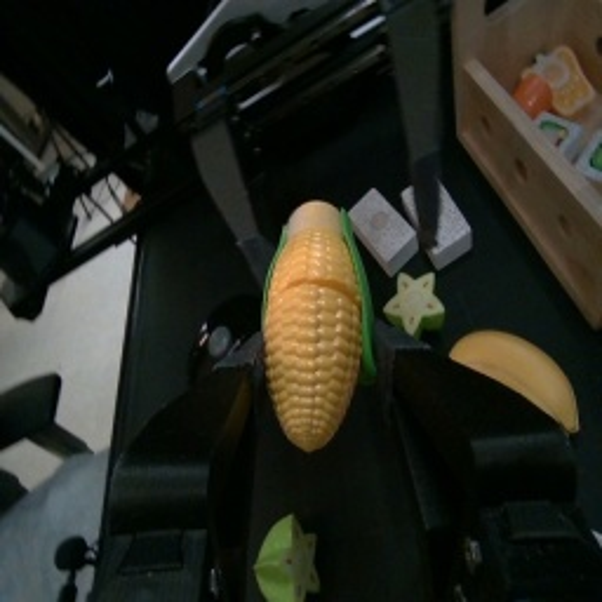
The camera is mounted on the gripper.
Prompt: Measure how far the spot at pixel (x=102, y=377) and the spot at (x=365, y=332) are from each other. I need it in cm. Return JSON.
Response: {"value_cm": 183.3}

Prompt: Of the two, the spot at (x=365, y=332) and the spot at pixel (x=464, y=121), which is closest to the camera? Return JSON.
Response: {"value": "spot at (x=365, y=332)"}

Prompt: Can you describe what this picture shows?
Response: A black gripper holds a yellow toy corn cob above a dark table with star-shaped green pieces, a yellow curved toy, two pale blocks and a wooden box of toy food.

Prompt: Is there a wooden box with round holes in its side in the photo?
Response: Yes, at the upper right.

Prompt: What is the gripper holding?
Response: A toy corn cob.

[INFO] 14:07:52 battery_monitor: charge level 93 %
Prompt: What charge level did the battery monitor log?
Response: The battery monitor logged a charge level of 93 %.

